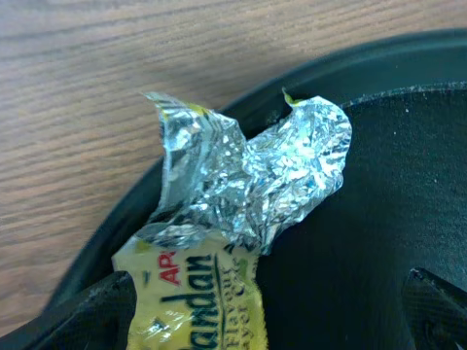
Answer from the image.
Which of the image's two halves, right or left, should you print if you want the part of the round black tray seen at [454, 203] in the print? right
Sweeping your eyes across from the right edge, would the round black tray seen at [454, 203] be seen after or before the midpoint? before
